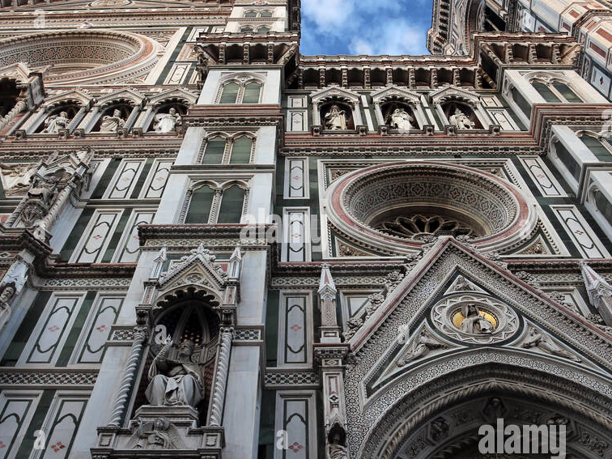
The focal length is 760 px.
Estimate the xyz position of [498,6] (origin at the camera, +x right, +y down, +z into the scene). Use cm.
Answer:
(809, -939, 3266)

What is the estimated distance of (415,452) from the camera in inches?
329

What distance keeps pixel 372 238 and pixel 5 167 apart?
7315 millimetres

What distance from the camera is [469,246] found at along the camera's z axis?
11141 millimetres

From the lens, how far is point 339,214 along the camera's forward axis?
12.6 meters

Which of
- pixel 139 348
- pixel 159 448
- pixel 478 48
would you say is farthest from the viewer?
pixel 478 48

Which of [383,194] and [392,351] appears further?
[383,194]

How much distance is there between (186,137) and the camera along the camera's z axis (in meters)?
14.3

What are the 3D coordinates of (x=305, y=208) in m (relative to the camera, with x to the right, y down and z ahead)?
(-0.01, -0.36, 13.06)

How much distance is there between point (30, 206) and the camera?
11800 millimetres

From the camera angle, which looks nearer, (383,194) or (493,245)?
(493,245)

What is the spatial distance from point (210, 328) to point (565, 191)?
7.88 meters

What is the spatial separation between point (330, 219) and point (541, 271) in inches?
134

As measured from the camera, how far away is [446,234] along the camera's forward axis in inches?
457

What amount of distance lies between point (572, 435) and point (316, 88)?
39.5 ft

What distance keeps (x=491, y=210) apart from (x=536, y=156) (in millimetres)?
2309

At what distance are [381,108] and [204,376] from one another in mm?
11055

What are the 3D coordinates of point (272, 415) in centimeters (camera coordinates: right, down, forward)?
(-38, 209, 838)

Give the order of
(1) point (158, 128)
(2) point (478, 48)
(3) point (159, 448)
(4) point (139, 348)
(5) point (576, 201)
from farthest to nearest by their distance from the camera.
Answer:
(2) point (478, 48)
(1) point (158, 128)
(5) point (576, 201)
(4) point (139, 348)
(3) point (159, 448)

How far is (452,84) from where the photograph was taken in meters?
19.2

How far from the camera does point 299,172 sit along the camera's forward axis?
47.5 feet

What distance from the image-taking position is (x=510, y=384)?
878cm

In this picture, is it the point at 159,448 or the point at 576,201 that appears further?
the point at 576,201
